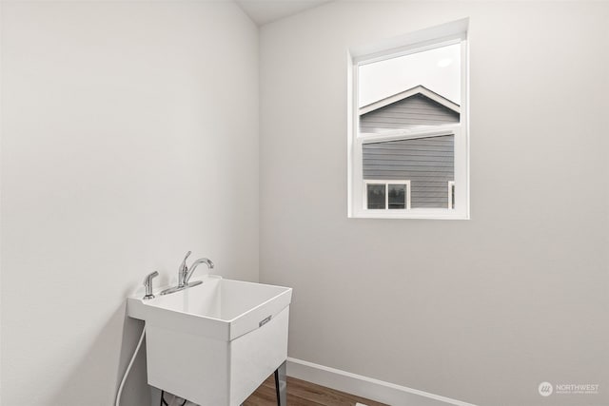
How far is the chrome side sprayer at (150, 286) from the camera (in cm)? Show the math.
Opposite edges: (153, 271), (147, 299)
Real span ≈ 12.6 cm
Apparent span = √((153 - 147)² + (299 - 271)²) = 29 px
Focal length ≈ 290 px
Distance from the camera = focal length · real span / apparent span = 290 · 12.6 / 29 = 126.0 cm
